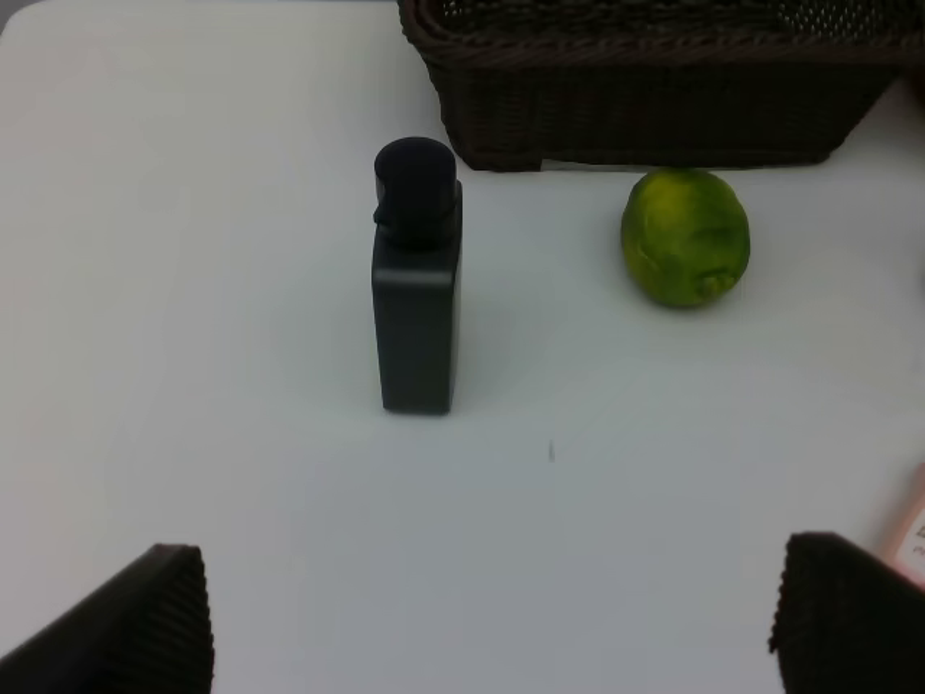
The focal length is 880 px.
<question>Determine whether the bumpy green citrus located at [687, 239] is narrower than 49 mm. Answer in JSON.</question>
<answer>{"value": false}</answer>
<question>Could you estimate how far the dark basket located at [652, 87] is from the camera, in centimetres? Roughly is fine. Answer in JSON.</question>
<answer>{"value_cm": 48}</answer>
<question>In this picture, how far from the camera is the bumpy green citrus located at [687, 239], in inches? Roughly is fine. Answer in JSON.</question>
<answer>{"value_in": 18}</answer>
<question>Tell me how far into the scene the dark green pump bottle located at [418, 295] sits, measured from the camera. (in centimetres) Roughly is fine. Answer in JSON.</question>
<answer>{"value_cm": 35}</answer>
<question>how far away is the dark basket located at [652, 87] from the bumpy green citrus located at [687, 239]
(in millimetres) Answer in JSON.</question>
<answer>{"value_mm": 92}</answer>
